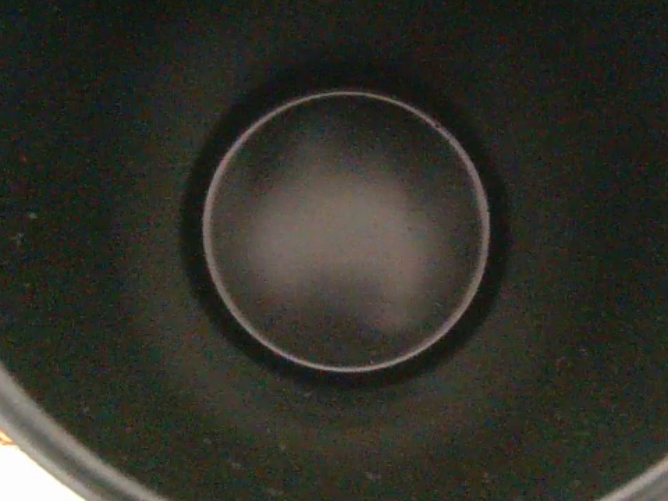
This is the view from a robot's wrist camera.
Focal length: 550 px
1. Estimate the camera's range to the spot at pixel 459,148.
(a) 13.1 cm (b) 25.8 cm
(a)
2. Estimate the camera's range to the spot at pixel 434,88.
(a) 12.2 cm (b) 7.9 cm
(a)
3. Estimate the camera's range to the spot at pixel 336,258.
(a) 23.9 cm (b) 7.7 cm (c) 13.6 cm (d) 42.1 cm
(c)
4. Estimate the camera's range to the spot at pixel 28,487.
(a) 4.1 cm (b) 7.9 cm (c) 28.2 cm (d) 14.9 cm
(d)
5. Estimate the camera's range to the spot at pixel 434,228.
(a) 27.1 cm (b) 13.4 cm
(b)
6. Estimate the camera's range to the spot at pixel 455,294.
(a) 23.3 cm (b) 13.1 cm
(b)
